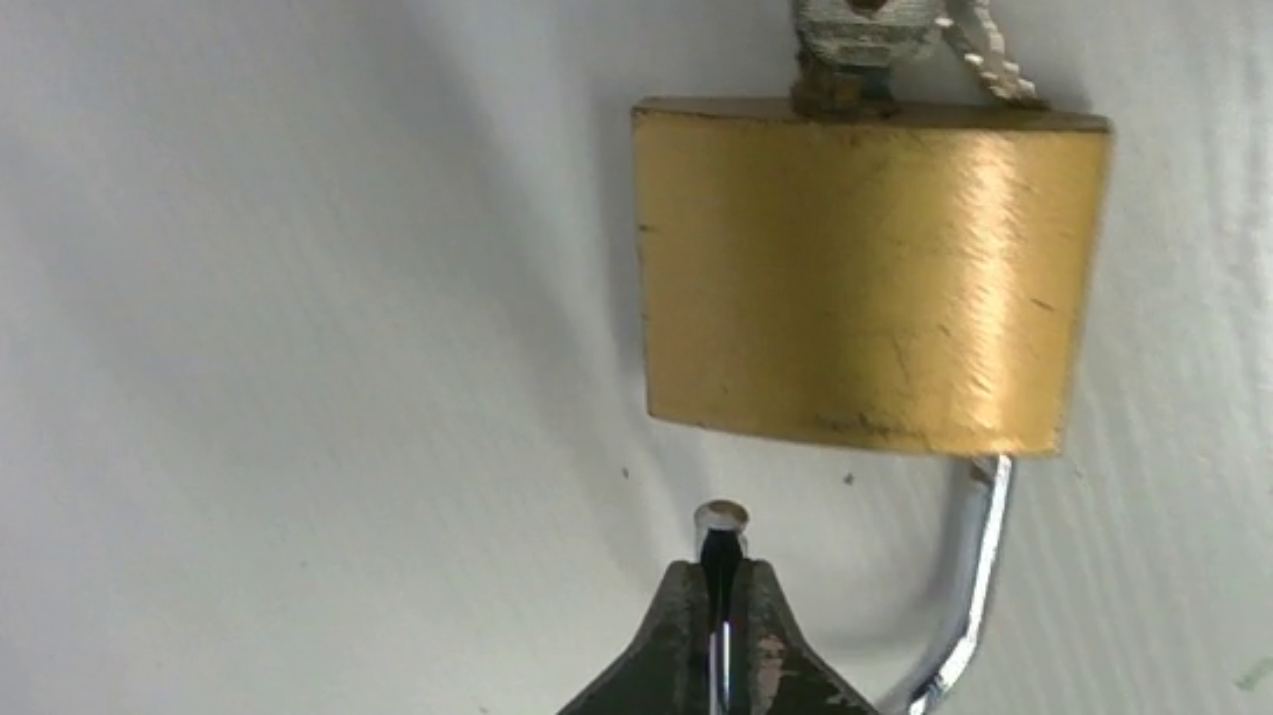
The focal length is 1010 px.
Is the brass padlock at [863, 244] more than 14 centimeters wide, edge to edge? Answer in JSON. -> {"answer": false}
So how far away from us is the brass padlock at [863, 244] in this picture? [centimetres] Answer in JSON. -> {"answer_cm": 13.4}
